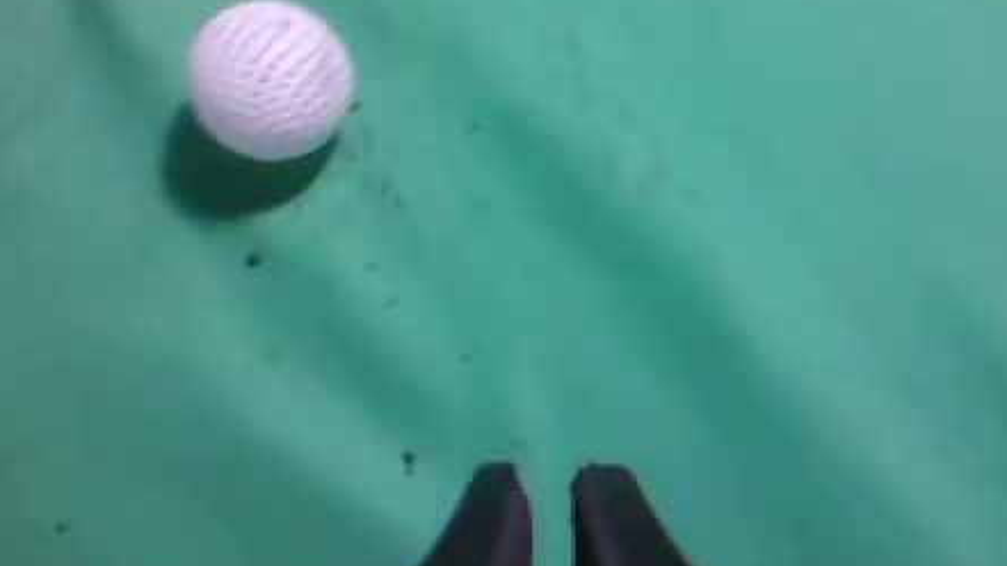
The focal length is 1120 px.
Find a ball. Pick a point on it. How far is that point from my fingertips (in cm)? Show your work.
Where the fingertips would meet: at (540, 456), depth ≈ 12.1 cm
Ball: at (268, 67), depth ≈ 26.8 cm
Ahead = object depth - fingertip depth = 26.8 - 12.1 = 14.7 cm
Right of the fingertips ≈ -6.6 cm
Down from the fingertips ≈ -6.2 cm
Total distance = sqrt(ahead^2 + right^2 + down^2) = sqrt(14.7^2 + (-6.6)^2 + (-6.2)^2) = 17.3 cm
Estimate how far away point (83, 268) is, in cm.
29.4
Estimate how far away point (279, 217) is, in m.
0.294
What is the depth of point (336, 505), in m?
0.270
